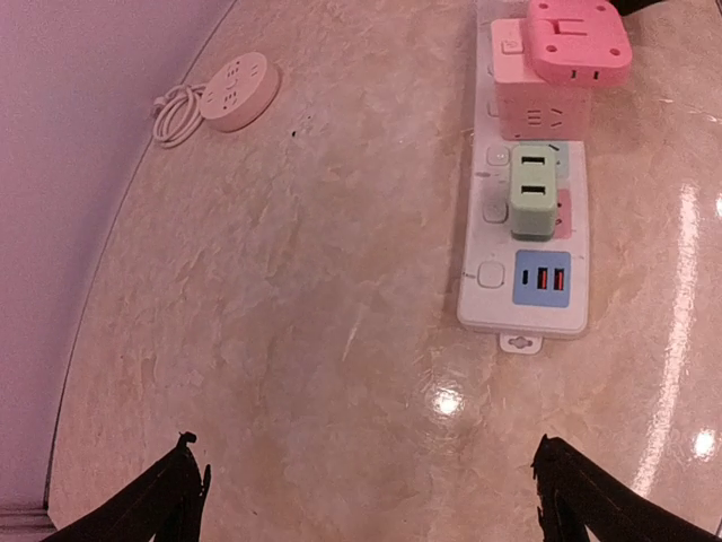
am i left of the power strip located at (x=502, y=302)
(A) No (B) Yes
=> B
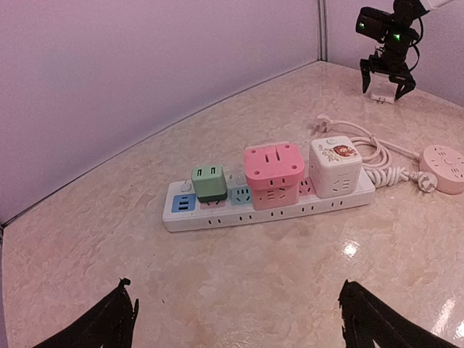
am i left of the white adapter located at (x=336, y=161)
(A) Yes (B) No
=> A
